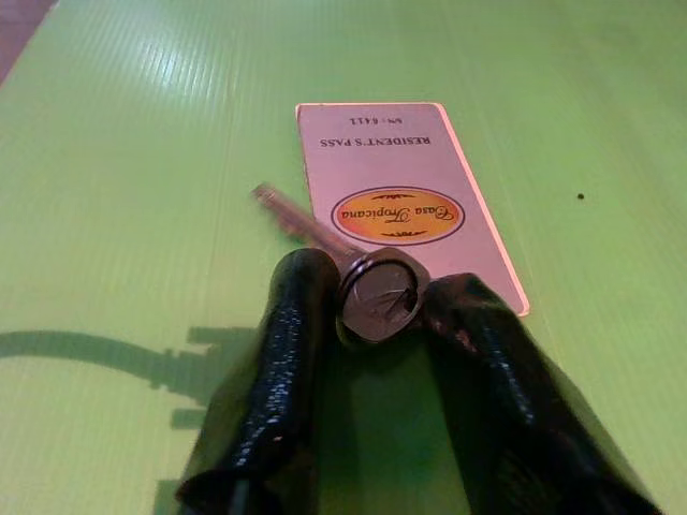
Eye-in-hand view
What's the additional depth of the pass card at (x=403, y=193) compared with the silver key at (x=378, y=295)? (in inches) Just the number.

0.8

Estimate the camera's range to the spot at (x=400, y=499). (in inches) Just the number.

3.1

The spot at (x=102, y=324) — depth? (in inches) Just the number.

3.8

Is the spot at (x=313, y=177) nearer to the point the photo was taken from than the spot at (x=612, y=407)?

No.

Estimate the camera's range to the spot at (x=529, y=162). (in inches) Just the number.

5.3

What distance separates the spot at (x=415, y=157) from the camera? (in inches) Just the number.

5.2

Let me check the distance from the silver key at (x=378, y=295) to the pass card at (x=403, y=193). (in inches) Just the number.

1.4

